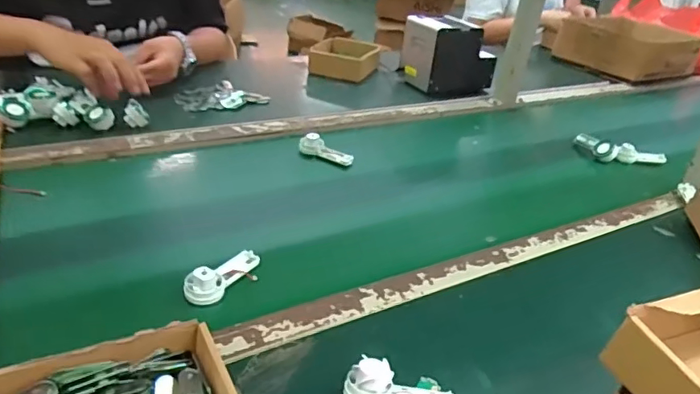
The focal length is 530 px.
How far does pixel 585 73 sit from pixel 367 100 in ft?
2.207

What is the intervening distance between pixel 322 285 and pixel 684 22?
1.739 metres

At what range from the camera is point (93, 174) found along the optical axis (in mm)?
743

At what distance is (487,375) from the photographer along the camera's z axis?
49.5 centimetres

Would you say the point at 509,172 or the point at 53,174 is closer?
the point at 53,174

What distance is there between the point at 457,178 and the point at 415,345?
19.11 inches

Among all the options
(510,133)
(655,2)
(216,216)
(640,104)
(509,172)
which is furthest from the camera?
(655,2)

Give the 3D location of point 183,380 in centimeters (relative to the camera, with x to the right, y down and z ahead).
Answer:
(-13.1, 14.5, 42.0)

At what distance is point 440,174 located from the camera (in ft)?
3.077

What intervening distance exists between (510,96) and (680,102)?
0.795 m

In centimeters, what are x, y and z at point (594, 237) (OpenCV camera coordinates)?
(33.5, 5.6, 73.0)

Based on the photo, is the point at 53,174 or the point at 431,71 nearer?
the point at 53,174

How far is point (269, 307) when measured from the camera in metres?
0.581

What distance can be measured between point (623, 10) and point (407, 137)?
4.139 ft

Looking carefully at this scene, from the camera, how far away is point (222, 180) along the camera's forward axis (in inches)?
30.43

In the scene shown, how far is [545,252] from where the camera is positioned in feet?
2.252

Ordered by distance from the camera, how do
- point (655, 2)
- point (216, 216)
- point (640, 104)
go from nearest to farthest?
point (216, 216) → point (640, 104) → point (655, 2)

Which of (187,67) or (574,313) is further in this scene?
(187,67)

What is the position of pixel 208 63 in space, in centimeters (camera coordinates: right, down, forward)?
(-32.8, -31.2, 123.8)

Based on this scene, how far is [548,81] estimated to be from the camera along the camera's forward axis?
155.7cm

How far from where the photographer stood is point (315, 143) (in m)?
0.864

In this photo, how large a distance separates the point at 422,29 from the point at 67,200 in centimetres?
77.4

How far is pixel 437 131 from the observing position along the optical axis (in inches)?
40.56
